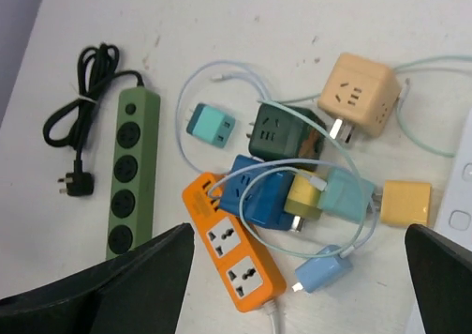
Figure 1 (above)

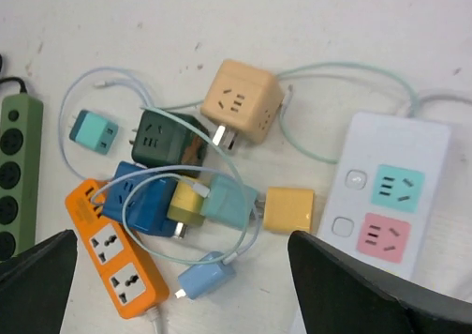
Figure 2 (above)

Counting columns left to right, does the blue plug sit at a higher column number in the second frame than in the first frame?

no

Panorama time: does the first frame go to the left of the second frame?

yes

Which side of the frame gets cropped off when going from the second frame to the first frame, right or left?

right

